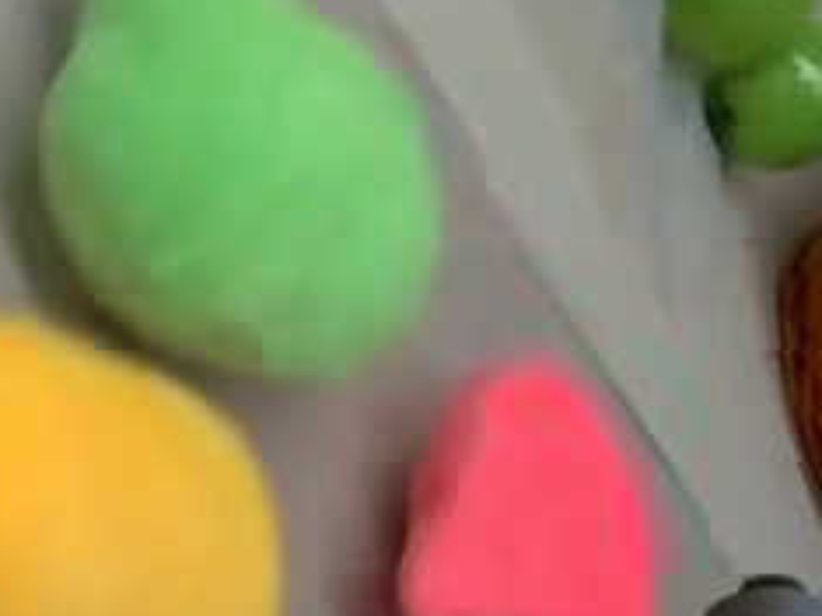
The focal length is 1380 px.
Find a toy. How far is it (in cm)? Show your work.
Location: (243, 194)
Opposite edges: (187, 355), (300, 1)
Span in the image = sqrt((300 - 187)^2 + (355 - 1)^2) = 372 px
Physical span: about 6.8 cm
Distance from the camera = focal length * physical span / span in the image = 1380 * 6.8 / 372 = 25.2 cm
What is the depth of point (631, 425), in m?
0.484
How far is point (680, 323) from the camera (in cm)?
56.1
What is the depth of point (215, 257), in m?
0.235
